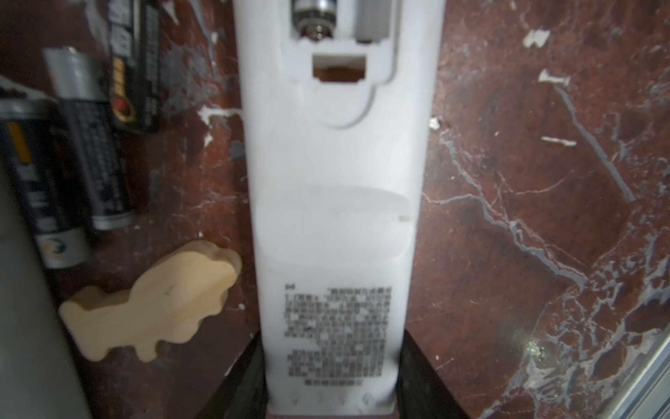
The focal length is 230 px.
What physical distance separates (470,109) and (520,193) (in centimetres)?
4.0

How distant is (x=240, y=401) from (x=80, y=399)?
0.237ft

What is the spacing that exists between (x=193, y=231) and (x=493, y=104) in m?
0.110

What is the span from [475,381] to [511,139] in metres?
0.114

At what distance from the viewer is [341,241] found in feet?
0.215

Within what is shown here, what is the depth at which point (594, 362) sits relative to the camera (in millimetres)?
131

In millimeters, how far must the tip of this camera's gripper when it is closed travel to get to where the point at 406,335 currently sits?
30

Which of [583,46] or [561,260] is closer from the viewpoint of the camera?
[583,46]

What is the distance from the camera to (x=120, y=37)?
57mm

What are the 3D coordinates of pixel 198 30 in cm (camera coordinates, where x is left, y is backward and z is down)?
(3.7, -6.4, -4.6)

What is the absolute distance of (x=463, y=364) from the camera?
11.7 cm

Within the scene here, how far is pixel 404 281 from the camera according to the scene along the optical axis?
0.071 metres

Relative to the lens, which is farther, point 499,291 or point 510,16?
point 499,291

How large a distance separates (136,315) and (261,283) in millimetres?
44

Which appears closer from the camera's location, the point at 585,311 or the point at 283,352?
the point at 283,352

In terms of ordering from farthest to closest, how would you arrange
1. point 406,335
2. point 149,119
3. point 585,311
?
point 585,311 > point 406,335 > point 149,119

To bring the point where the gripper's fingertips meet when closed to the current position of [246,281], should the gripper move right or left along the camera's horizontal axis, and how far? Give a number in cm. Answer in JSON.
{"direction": "left", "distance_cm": 3.2}

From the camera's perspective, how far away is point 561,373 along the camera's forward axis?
0.425 feet

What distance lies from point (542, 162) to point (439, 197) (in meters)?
0.042

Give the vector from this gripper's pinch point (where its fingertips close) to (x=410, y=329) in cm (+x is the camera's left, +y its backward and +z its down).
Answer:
(-3.5, -1.1, 0.0)

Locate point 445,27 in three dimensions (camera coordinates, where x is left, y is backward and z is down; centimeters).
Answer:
(-3.4, -7.2, -5.2)

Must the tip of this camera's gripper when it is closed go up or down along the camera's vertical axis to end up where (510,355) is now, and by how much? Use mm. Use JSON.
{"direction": "down", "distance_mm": 19}

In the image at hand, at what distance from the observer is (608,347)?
0.128 meters

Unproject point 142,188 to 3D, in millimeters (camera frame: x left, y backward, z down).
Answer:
(60, -74, -6)

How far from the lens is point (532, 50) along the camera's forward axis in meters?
0.077

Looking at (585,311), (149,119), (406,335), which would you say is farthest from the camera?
(585,311)

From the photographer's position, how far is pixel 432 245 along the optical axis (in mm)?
94
